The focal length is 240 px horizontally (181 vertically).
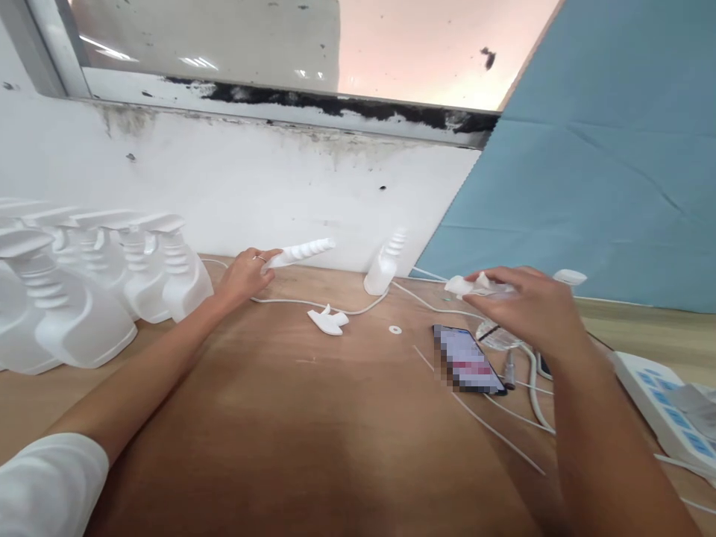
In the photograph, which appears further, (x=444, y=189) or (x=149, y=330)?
(x=444, y=189)

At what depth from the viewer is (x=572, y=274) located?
42.4 cm

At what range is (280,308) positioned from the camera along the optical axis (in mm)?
477

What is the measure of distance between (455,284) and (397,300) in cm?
26.6

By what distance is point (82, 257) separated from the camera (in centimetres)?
28.4

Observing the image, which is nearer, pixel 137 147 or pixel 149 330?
pixel 149 330

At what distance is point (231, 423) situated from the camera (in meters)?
0.267

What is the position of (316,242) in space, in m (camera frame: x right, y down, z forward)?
(-0.072, -0.060, 0.398)

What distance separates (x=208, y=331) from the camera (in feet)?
0.965

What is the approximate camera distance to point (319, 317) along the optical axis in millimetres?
461

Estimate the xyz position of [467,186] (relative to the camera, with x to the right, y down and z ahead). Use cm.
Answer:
(22.8, -23.5, 56.7)

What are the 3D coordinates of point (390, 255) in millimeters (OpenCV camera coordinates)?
(66, -38, 546)

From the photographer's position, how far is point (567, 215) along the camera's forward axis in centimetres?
60.4

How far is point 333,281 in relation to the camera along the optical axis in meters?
0.619

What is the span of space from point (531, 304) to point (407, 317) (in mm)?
299

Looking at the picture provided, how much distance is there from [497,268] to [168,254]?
1.417 feet

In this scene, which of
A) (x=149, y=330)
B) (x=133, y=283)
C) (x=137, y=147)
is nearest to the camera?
(x=133, y=283)

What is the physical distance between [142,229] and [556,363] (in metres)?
0.476

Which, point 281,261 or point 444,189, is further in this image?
point 444,189

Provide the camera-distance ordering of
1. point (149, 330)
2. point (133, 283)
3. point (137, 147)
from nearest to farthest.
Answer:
point (133, 283) < point (149, 330) < point (137, 147)

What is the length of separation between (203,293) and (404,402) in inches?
15.50

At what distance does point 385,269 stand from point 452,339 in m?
0.220

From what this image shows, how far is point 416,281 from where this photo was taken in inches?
28.81
